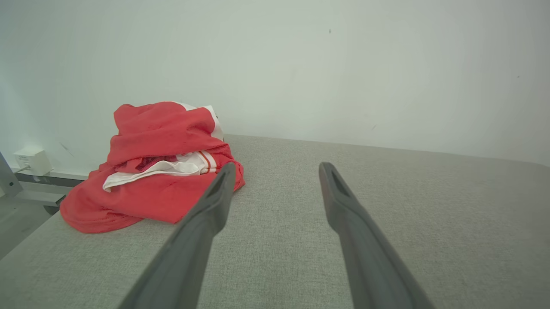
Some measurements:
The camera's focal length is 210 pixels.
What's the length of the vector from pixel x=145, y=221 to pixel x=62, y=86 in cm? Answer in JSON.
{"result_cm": 65.2}
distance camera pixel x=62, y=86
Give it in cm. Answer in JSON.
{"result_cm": 60.5}
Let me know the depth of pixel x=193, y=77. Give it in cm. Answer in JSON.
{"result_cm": 58.6}
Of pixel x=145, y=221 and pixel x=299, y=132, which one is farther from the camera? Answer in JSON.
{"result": "pixel x=299, y=132"}
